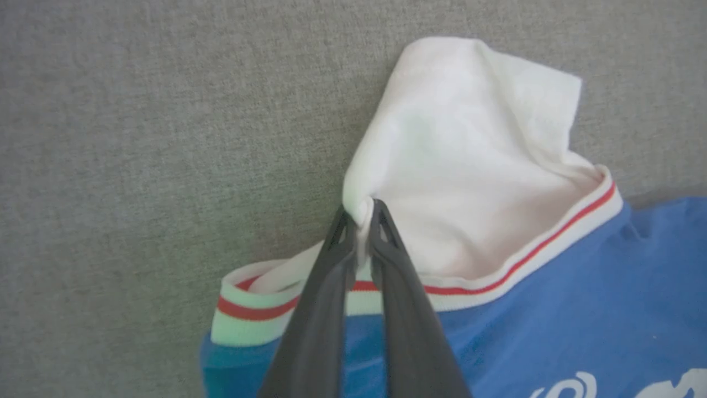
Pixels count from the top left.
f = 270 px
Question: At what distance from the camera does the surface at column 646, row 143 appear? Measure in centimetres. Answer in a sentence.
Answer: The estimated depth of the surface at column 646, row 143 from the camera is 10.7 centimeters.

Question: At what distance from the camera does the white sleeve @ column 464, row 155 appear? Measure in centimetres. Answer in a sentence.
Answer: The estimated depth of the white sleeve @ column 464, row 155 from the camera is 11.1 centimeters.

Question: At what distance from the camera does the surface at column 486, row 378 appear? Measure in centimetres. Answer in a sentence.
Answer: The estimated depth of the surface at column 486, row 378 from the camera is 11.7 centimeters.

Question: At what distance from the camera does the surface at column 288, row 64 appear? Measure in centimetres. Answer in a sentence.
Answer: The estimated depth of the surface at column 288, row 64 from the camera is 8.9 centimeters.

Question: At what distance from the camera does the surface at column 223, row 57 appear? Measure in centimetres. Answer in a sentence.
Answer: The estimated depth of the surface at column 223, row 57 from the camera is 8.7 centimeters.

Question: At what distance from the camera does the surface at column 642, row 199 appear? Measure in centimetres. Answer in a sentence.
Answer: The estimated depth of the surface at column 642, row 199 from the camera is 11.0 centimeters.

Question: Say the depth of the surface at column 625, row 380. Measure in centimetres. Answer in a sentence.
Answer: The distance from the camera to the surface at column 625, row 380 is 13.6 centimeters.

